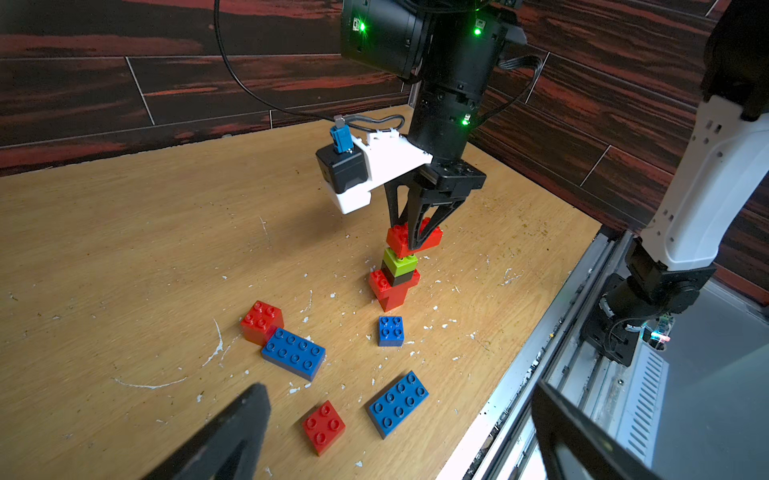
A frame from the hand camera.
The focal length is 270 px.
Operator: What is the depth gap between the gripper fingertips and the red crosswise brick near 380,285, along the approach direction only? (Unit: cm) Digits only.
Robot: 21.9
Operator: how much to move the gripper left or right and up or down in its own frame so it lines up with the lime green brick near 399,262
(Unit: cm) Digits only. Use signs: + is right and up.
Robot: (0.8, -7.6)
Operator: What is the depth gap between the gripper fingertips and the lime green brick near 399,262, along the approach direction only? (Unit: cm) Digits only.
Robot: 21.3
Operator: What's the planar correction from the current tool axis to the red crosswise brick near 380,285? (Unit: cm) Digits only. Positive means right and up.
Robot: (-1.5, -11.2)
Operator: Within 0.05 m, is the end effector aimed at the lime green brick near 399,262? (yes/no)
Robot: no
